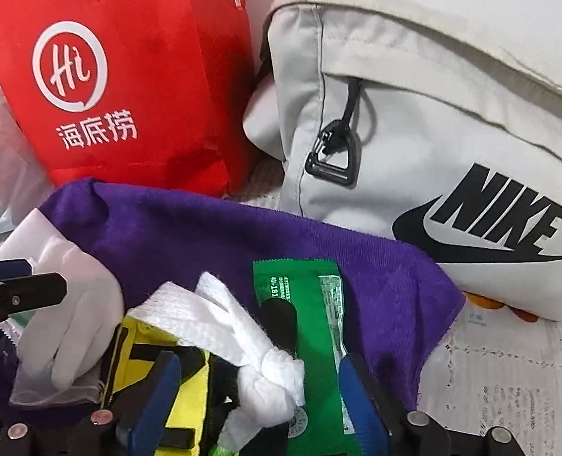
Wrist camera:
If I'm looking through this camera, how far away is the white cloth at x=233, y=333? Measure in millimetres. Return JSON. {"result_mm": 127}
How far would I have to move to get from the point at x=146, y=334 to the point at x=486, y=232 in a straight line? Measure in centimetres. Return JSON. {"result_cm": 21.4}
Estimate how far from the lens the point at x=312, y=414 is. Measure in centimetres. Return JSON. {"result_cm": 12.0}
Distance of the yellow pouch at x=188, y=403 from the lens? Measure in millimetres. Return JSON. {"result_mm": 125}
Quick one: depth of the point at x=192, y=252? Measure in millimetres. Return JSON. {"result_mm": 227}
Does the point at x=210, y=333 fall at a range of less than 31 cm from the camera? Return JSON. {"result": true}
